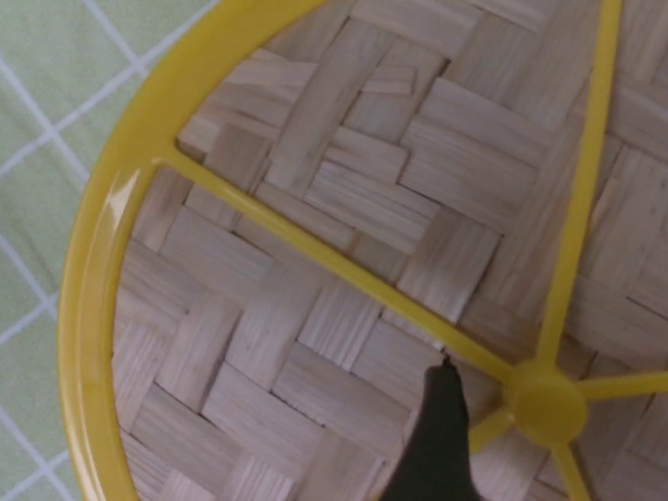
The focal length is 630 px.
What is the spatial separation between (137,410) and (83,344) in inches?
0.88

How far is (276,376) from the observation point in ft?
0.53

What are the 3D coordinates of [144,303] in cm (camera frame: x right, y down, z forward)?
(-4.9, 1.4, 16.8)

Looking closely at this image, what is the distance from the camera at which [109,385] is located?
0.17 meters

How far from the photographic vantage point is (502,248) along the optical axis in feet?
0.51

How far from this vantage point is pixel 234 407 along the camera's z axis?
165 mm

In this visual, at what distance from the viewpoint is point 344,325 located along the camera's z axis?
0.16m

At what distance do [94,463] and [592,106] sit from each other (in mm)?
156

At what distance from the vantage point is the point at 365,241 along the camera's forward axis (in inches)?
6.26

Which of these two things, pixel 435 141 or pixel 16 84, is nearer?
pixel 435 141

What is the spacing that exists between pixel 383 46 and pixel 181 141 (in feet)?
0.18

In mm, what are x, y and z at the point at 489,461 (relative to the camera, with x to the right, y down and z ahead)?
(38, 52, 152)

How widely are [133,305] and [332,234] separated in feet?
0.18

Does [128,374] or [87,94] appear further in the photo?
[87,94]

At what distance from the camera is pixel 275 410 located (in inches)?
6.41

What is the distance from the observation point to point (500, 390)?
153mm

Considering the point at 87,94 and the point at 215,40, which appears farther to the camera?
the point at 87,94

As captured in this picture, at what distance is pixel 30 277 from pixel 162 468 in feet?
0.37

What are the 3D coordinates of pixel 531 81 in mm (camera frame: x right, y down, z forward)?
(49, -42, 154)

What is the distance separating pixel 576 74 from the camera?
152 mm
